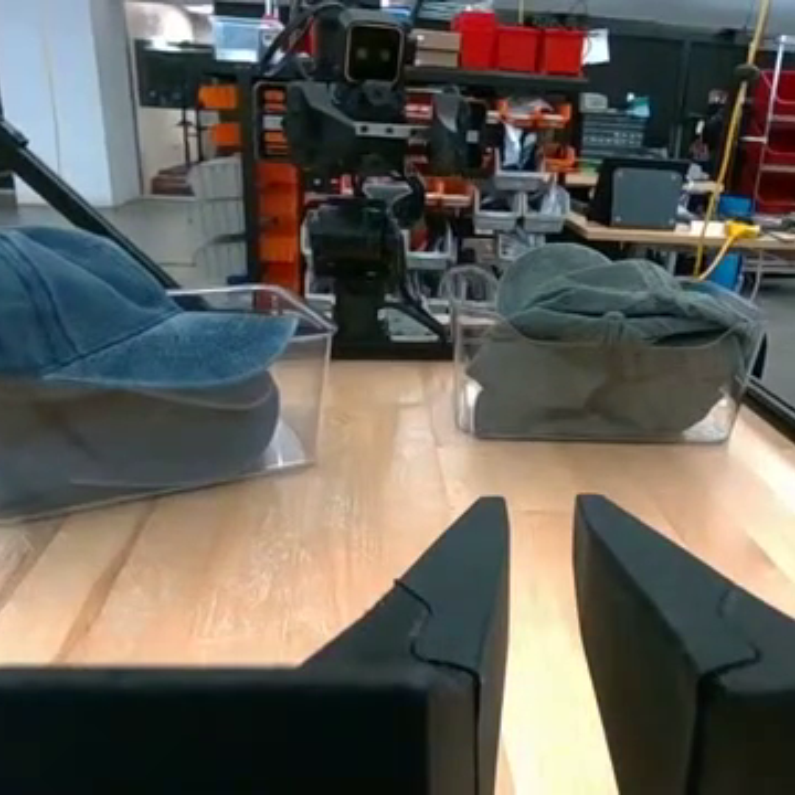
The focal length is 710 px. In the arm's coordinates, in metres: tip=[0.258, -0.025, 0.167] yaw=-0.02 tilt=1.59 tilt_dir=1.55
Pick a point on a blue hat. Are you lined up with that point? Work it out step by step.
Blue hat: at (45, 308)
Where the gripper would land if lowered vertically: below the image
Gap right in the image ≈ -0.243 m
Gap up in the image ≈ 0.287 m
Image right, in the arm's axes = (cos(yaw), sin(yaw)) = (cos(-0.02), sin(-0.02)) = (1.000, -0.020)
Image up, in the arm's axes = (-sin(yaw), cos(yaw)) = (0.020, 1.000)
Move = gap right · image right + gap up · image up = -0.243 · (1.000, -0.020) + 0.287 · (0.020, 1.000) = (-0.237, 0.292) m
New position = tip + move = (0.258, -0.025) + (-0.237, 0.292) = (0.021, 0.267) m
Length of the move = √((-0.237)² + 0.292²) = 0.376 m
Lined up (within 0.02 m)? 0.376 ≥ 0.02, so no
